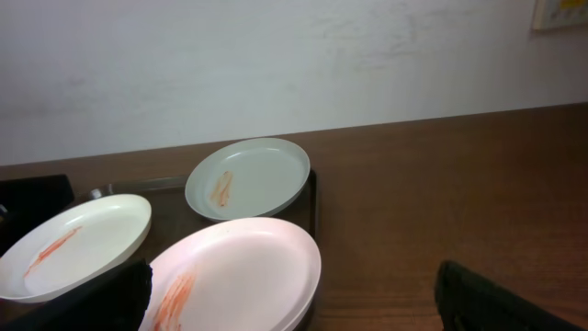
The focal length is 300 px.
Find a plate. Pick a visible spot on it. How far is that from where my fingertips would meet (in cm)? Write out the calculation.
Where the fingertips would meet: pixel (290, 273), depth ≈ 9.5 cm
Plate: pixel (245, 182), depth ≈ 45.5 cm
Forward = object depth − fingertip depth = 45.5 − 9.5 = 36.0 cm
Right of the fingertips ≈ -6.9 cm
Down from the fingertips ≈ -0.7 cm
Total distance = √(forward² + right² + down²) = √(36.0² + (-6.9)² + (-0.7)²) = 36.7 cm
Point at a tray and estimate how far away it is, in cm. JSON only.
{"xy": [176, 221], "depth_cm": 42.0}
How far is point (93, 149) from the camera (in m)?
0.708
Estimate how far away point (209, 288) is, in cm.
30.5
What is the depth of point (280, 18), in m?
0.525
